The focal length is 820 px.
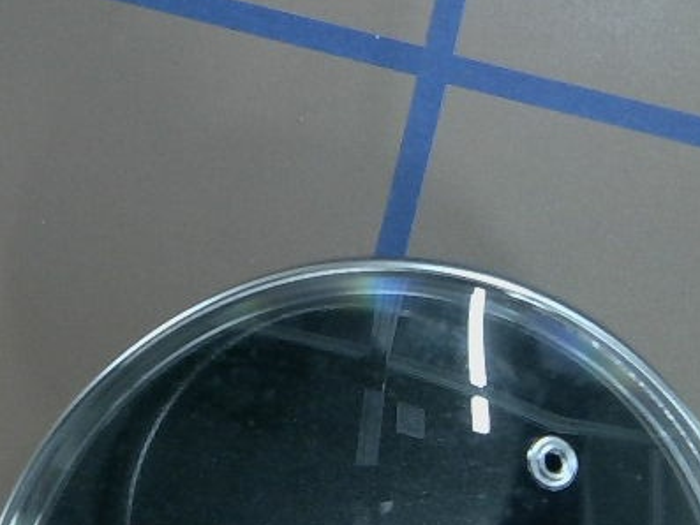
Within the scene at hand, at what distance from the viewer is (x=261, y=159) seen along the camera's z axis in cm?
27.0

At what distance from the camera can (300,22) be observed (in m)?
0.27

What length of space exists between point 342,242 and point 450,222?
0.120 ft

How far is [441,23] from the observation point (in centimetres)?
27.5

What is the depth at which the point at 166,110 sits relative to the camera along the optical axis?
0.879 feet

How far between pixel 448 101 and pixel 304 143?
0.05 metres

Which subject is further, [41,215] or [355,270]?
[41,215]

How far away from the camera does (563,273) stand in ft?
0.90

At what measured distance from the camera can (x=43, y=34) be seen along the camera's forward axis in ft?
0.87

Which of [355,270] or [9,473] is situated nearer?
[355,270]

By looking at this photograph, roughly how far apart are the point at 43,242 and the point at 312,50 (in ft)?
0.36

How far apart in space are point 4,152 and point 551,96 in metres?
0.18

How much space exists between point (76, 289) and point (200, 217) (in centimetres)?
4.7

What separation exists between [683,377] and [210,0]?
0.20 m

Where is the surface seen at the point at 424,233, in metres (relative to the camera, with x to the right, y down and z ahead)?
(0.025, -0.010, 0.273)

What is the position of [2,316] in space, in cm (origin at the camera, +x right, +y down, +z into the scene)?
(-11.3, 1.8, 26.3)

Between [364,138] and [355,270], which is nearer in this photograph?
[355,270]

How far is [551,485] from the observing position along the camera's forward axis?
0.24 m

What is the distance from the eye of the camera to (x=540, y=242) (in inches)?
10.84

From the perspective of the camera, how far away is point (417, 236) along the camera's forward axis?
0.894 ft

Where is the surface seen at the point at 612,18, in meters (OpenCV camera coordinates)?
(0.089, -0.083, 0.279)
